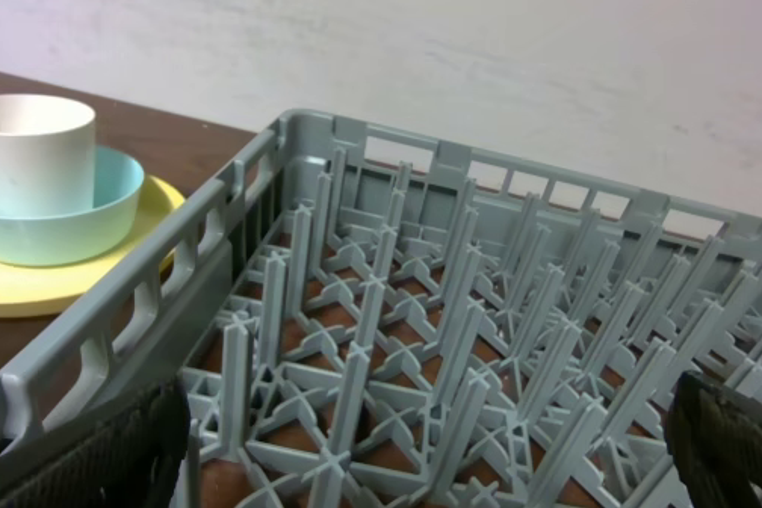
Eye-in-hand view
How far must you still advance to be level with the small white cup? Answer in inches.

8.8 in more.

Gripper needs to go left or right to reach the light blue bowl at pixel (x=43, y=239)?

Hmm, left.

Measure the sideways offset of the small white cup from the jaws. Answer in inches.

9.7 in left or so.

